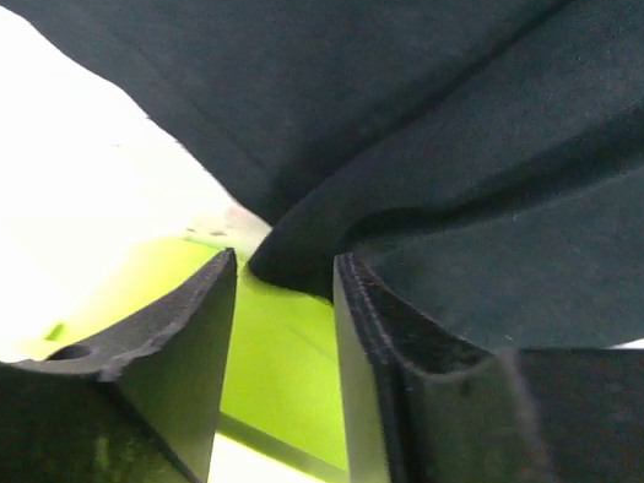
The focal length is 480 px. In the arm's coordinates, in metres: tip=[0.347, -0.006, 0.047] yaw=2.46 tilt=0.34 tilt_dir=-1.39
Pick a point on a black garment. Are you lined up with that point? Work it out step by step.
Black garment: at (445, 92)
Spot straight below the gripper: (307, 217)
Error right in the image ≈ 0.040 m
Error up in the image ≈ 0.048 m
Image right, in the arm's axes = (cos(yaw), sin(yaw)) = (cos(2.46), sin(2.46)) = (-0.777, 0.630)
Image up, in the arm's axes = (-sin(yaw), cos(yaw)) = (-0.630, -0.777)
Move = error right × image right + error up × image up = 0.040 × (-0.777, 0.630) + 0.048 × (-0.630, -0.777) = (-0.061, -0.012) m
New position = tip + move = (0.347, -0.006) + (-0.061, -0.012) = (0.286, -0.018) m
Distance to move = √((-0.061)² + (-0.012)²) = 0.062 m
Lined up (within 0.02 m)? 0.062 ≥ 0.02, so no
